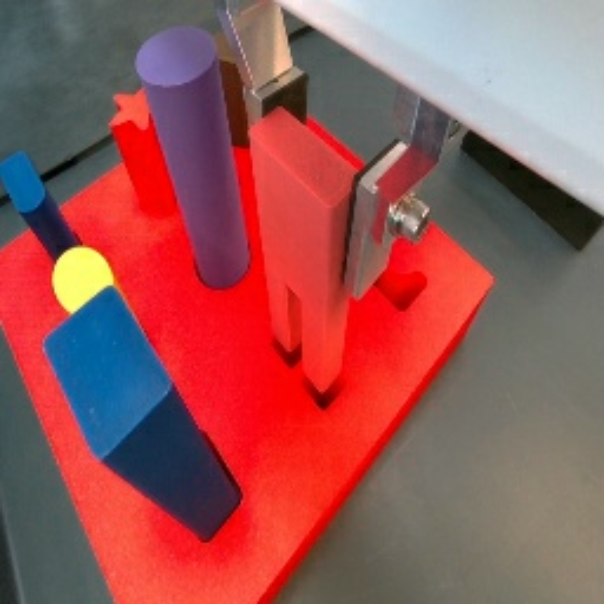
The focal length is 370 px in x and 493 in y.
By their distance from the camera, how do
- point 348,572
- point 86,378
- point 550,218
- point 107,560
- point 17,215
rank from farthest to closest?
point 17,215 > point 550,218 > point 348,572 > point 107,560 > point 86,378

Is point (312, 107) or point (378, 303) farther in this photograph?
point (312, 107)

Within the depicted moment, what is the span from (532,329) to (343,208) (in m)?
0.218

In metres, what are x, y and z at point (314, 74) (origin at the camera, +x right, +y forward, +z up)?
(0.022, 0.397, 0.187)

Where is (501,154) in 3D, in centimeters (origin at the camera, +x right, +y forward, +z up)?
(17.7, 31.4, 9.7)

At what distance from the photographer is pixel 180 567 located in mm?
161

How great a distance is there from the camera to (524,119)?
0.063 m

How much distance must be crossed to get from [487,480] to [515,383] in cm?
5.7

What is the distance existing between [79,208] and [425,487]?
265 millimetres

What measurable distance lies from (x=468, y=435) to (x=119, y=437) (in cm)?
21.3

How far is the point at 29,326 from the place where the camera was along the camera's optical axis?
0.215 m

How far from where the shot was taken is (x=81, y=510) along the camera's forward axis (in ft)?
0.562

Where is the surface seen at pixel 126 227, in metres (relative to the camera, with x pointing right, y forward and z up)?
(-0.113, 0.245, 0.039)

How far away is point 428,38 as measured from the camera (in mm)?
71

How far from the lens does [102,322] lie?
0.096 meters

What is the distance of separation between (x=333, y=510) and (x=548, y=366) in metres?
0.169

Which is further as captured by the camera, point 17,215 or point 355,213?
point 17,215

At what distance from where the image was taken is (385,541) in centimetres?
20.7

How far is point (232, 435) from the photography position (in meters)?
0.185

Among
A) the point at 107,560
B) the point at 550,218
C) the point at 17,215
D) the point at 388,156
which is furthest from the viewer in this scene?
the point at 17,215

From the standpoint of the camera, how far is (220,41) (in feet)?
0.798

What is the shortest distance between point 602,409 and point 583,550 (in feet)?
0.237

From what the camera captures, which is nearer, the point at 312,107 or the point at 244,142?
the point at 244,142
